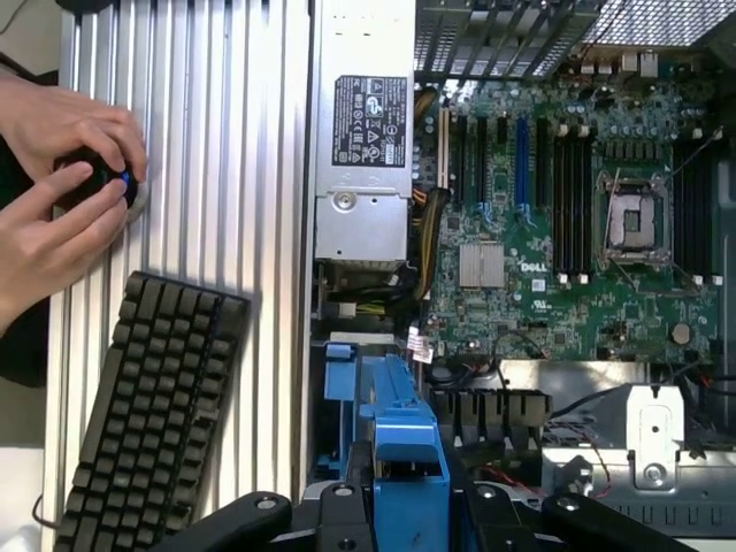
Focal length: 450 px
nearer the camera? the black keyboard seen at (148,420) or the blue carrier seen at (405,444)
Answer: the blue carrier
nearer the camera? point (613,496) or the silver power supply seen at (366,160)
Answer: the silver power supply seen at (366,160)
Guess how far the green motherboard seen at (575,231) is from the lens.
Answer: 45.2 cm
What's the camera's distance to point (455,86)?
Answer: 46.1 cm
How far is point (146,500) from where the picture was taken?
Answer: 43.4 cm
